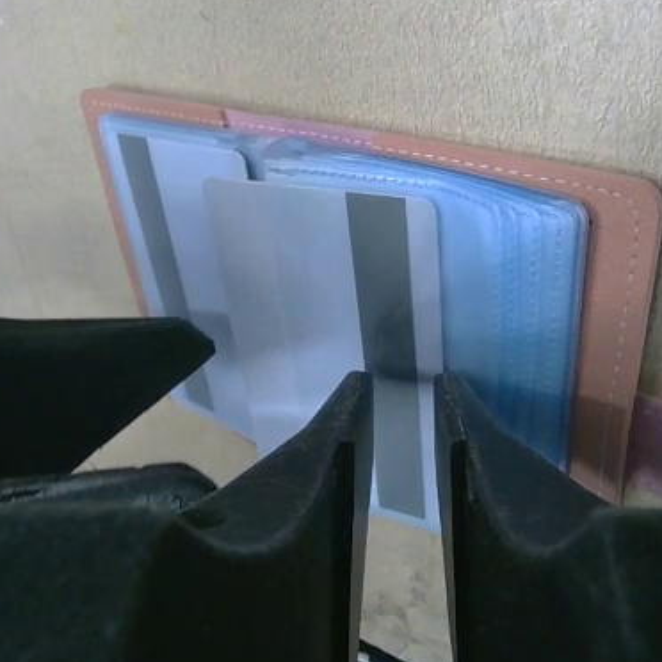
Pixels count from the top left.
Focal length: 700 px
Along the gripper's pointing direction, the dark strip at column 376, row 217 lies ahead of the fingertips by 20 mm.
